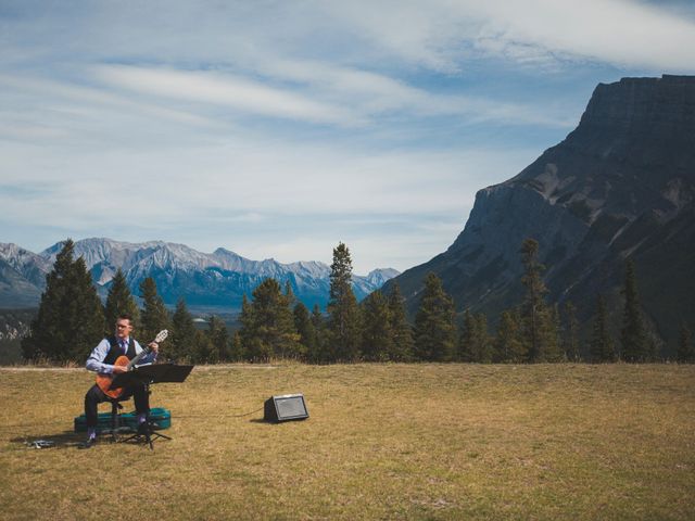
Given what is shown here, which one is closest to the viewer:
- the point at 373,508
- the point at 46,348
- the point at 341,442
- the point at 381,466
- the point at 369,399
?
the point at 373,508

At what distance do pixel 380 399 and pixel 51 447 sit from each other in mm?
10614

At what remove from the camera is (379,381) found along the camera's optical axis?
2433 centimetres

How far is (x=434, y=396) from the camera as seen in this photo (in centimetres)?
2056

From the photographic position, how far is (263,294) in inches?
2662

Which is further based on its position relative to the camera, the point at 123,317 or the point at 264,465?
the point at 123,317

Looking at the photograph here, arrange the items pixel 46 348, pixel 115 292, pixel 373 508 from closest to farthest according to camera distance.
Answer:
pixel 373 508 < pixel 46 348 < pixel 115 292

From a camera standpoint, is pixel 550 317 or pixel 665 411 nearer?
pixel 665 411

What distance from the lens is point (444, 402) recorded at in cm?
1938

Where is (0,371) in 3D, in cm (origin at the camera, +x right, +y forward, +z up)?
(-1632, 2664, -524)

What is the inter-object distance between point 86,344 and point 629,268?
221 ft

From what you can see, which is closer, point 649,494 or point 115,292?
point 649,494

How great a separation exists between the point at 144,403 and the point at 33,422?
4869mm

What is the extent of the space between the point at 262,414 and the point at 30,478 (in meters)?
7.95

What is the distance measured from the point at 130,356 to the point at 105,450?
2.20m

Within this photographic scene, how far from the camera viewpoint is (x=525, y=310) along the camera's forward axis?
61188 mm

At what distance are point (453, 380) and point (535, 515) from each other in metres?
16.4

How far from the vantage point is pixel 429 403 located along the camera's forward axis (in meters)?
19.1

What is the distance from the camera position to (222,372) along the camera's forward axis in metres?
27.1

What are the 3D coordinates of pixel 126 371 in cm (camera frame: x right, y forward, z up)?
(-493, 1263, -248)

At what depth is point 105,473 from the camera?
10492 millimetres

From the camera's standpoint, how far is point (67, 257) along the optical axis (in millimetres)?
55844

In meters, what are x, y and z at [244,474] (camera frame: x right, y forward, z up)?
(-1.88, 10.39, -3.94)
